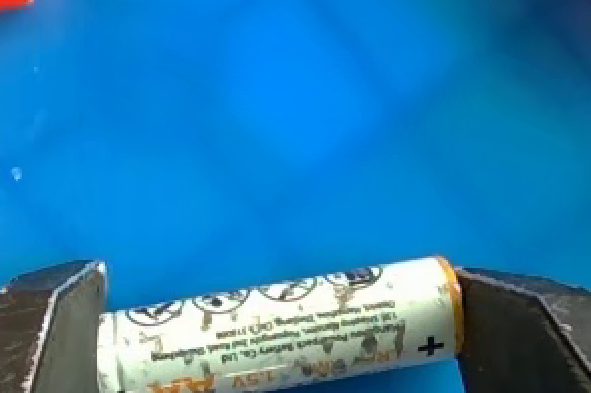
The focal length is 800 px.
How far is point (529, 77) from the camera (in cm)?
11.8
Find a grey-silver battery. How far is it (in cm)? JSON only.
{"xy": [279, 333], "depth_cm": 10.5}
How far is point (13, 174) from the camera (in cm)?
11.7
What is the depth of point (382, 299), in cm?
10.6
